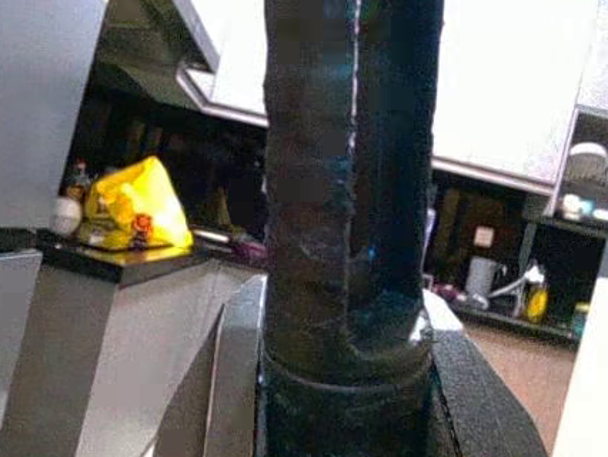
In the real scene, point 239,320 and point 286,233 are separated by 2.4 cm, point to point.
In the real scene, point 346,317 and point 416,99 are separated by 2.7 cm, point to point.
In the real scene, point 297,137 and point 281,26 are separated by 1.2 cm, point to point.
The photo places point 297,137 at a depth of 6.3 cm.
